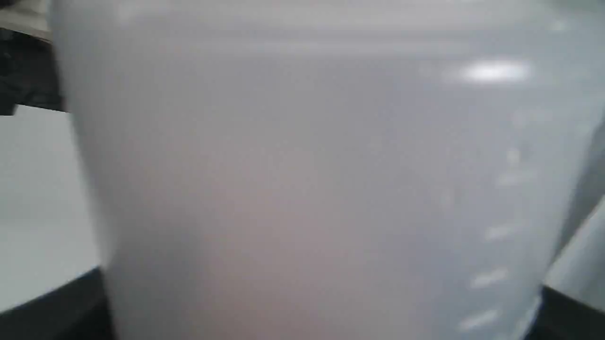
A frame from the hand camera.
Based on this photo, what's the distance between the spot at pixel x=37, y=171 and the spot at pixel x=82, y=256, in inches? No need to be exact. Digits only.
8
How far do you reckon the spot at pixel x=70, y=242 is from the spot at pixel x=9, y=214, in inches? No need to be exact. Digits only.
3
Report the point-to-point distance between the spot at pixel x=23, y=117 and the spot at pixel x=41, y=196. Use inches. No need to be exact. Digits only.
10
